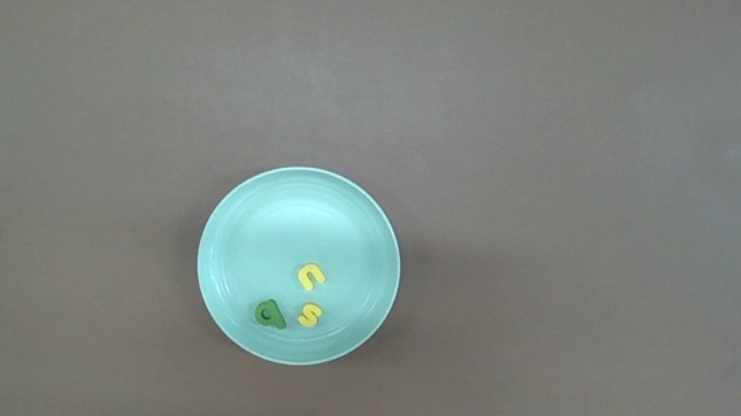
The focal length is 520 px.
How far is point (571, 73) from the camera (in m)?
0.496
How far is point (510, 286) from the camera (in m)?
0.533
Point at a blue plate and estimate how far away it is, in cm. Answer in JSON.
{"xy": [298, 251], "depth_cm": 52.7}
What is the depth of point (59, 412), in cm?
57.1
